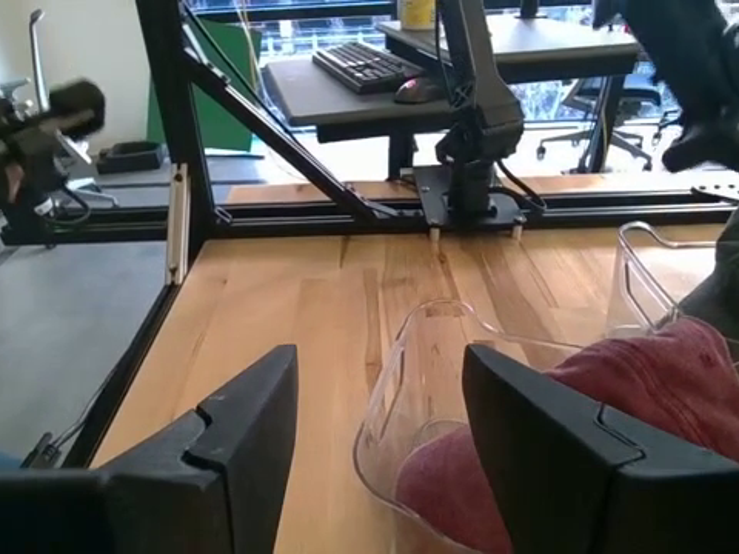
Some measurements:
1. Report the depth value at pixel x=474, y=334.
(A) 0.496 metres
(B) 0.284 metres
A
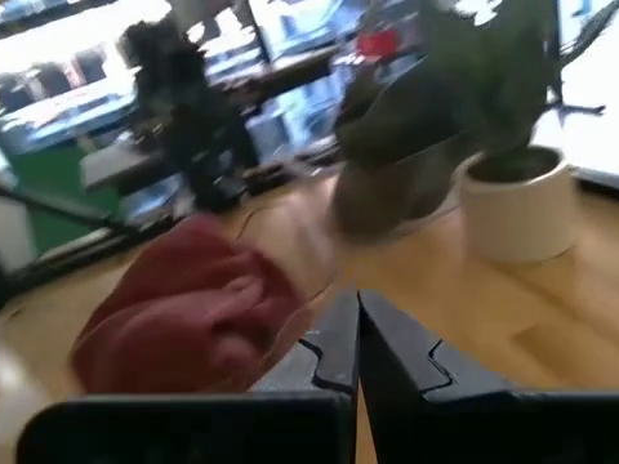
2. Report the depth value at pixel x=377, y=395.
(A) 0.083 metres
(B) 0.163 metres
A
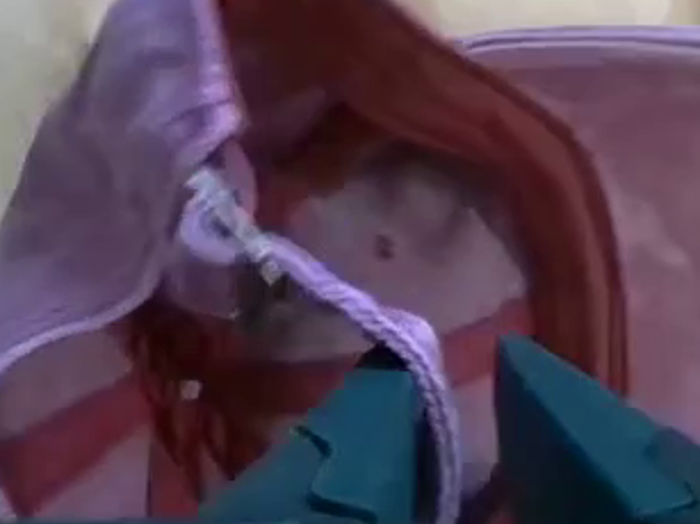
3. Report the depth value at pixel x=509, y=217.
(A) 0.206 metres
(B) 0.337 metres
A
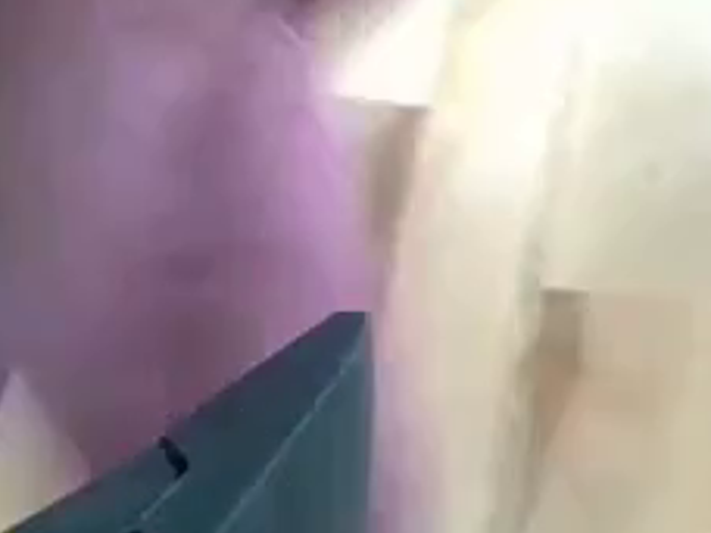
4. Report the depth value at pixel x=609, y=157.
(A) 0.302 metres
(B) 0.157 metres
A
